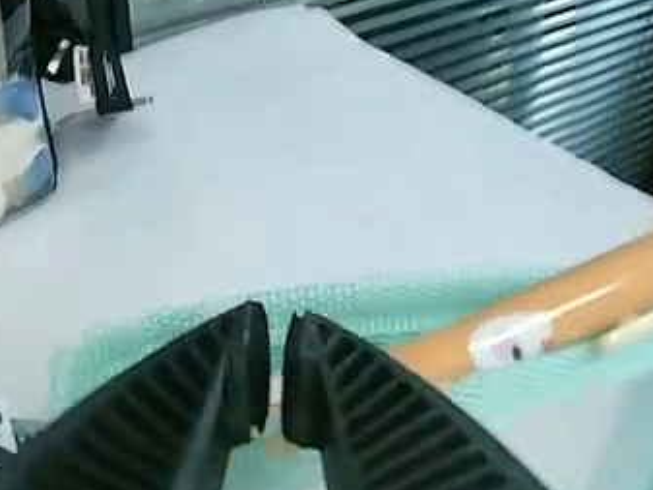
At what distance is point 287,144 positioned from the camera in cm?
58.2

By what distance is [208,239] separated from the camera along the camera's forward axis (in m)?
0.499

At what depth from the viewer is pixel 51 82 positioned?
51.2cm

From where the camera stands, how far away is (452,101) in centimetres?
63.1

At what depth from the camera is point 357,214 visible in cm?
52.2

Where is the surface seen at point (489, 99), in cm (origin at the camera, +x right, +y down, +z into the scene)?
(20.3, -18.1, 108.3)

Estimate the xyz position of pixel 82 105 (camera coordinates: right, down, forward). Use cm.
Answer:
(-14.5, -8.3, 51.2)

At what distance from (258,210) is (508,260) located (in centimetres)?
14.9

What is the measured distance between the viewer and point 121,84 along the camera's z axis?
1.692 ft

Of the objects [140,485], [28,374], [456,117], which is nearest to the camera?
[140,485]

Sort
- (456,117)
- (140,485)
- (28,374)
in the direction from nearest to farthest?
(140,485) < (28,374) < (456,117)

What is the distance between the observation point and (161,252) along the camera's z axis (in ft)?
1.603

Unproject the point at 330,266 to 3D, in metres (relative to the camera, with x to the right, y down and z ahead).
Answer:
(0.002, 0.012, 0.484)

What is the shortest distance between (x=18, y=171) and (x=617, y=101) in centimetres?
95.3

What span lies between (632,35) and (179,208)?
2.850 ft

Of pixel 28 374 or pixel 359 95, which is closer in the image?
pixel 28 374

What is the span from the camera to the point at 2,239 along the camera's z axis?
49.3 centimetres

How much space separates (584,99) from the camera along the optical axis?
118.7 centimetres

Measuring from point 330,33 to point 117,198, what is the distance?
0.897 ft

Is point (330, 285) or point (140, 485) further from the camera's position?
point (330, 285)

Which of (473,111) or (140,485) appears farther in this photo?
(473,111)

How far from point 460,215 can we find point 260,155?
0.139m

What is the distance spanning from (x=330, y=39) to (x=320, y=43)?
0.47 inches
